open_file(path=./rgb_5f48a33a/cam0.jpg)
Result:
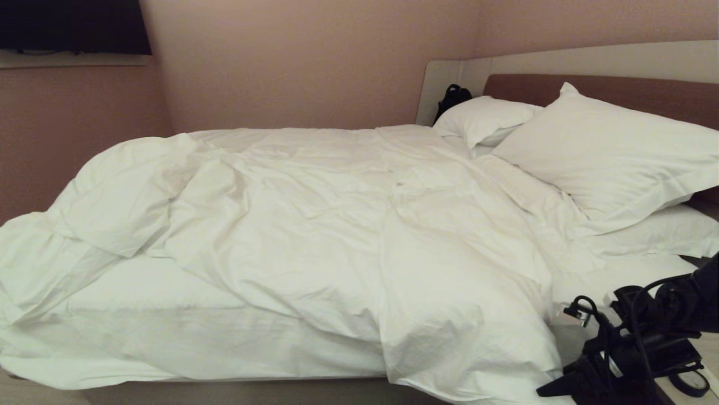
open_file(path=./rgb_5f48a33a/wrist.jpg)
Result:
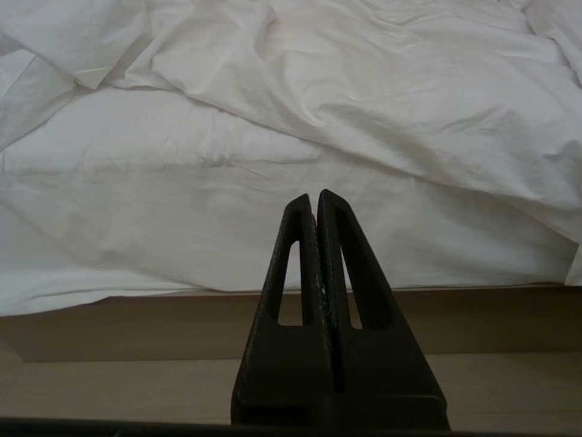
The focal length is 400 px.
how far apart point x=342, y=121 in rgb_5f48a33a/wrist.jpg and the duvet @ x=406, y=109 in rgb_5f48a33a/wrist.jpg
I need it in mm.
approx. 74 millimetres
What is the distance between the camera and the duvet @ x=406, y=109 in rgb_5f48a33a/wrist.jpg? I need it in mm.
approx. 463 millimetres
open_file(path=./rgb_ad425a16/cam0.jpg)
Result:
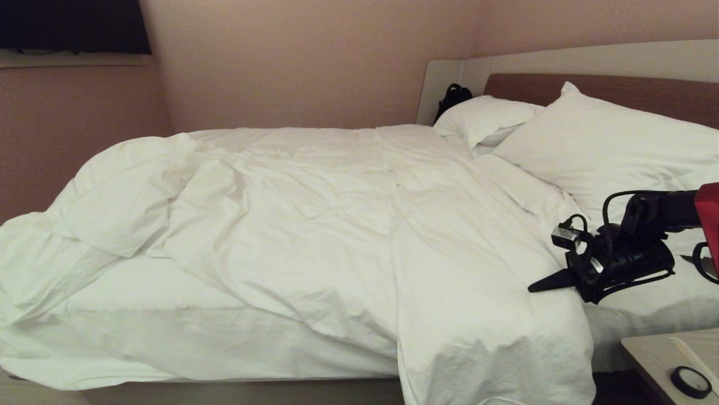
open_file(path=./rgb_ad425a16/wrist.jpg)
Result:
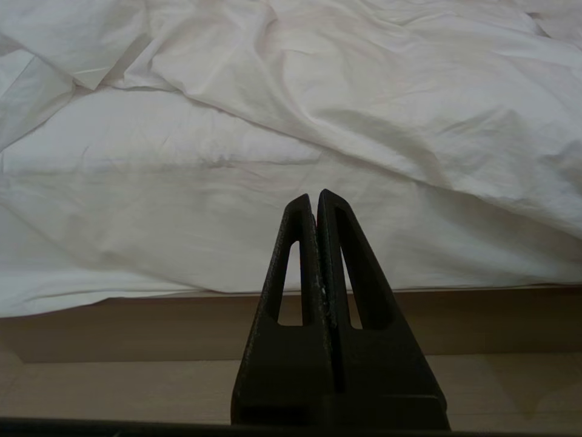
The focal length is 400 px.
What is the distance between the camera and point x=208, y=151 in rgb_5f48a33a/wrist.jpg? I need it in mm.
approx. 499 millimetres
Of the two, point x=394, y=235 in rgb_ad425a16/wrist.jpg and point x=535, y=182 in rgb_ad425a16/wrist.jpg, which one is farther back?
point x=394, y=235 in rgb_ad425a16/wrist.jpg
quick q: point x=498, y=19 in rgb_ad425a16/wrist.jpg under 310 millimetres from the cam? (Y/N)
N
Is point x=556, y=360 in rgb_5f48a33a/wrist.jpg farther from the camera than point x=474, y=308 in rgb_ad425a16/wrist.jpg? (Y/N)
Y
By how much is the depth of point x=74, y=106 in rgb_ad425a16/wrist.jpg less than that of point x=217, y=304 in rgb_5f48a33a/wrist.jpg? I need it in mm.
184 millimetres
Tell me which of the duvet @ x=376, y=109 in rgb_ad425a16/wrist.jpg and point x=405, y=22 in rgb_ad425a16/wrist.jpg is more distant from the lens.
point x=405, y=22 in rgb_ad425a16/wrist.jpg
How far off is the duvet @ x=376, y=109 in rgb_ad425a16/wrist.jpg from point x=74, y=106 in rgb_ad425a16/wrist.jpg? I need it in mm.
approx. 396 millimetres
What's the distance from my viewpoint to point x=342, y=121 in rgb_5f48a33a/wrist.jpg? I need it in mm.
approx. 479 millimetres
